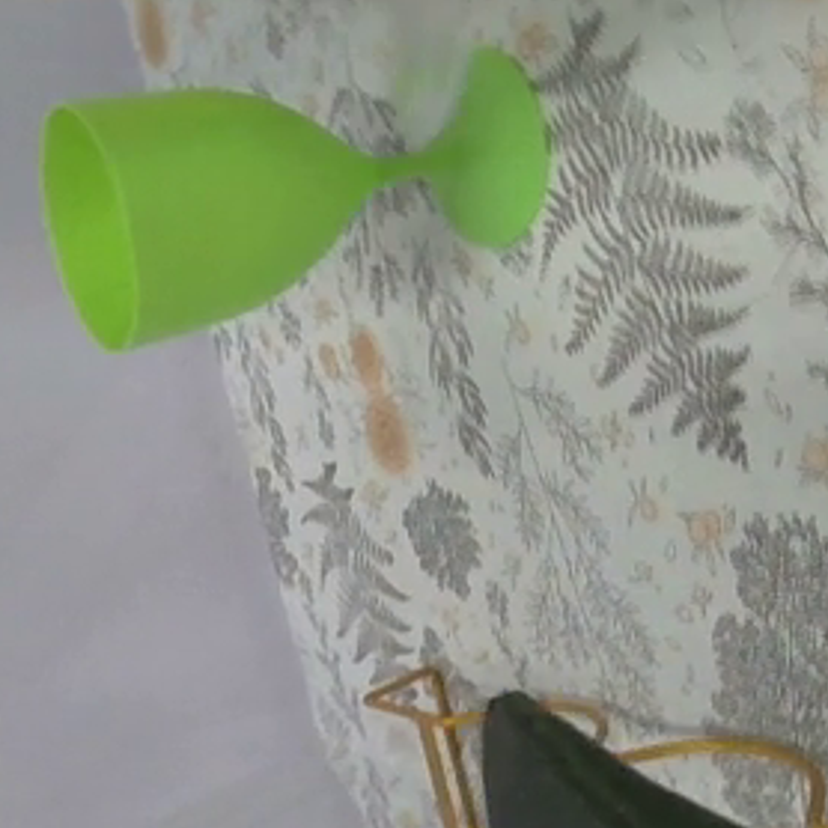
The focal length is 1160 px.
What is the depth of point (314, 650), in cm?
74.6
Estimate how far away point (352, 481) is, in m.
0.626
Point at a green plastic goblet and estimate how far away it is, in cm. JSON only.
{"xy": [189, 201], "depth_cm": 35.8}
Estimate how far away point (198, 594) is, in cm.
75.9
